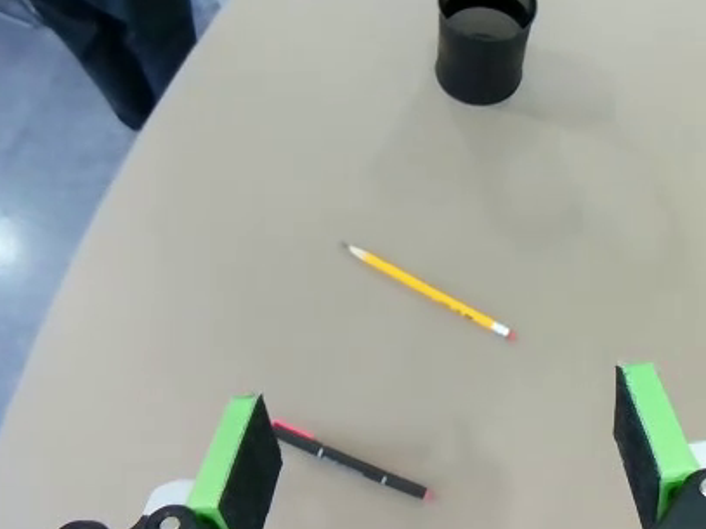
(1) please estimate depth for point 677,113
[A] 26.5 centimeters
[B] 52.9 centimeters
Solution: [B] 52.9 centimeters
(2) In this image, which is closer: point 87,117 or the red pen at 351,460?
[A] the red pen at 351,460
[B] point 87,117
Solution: [A] the red pen at 351,460
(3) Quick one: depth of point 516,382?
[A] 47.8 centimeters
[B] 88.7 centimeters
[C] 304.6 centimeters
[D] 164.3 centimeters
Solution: [A] 47.8 centimeters
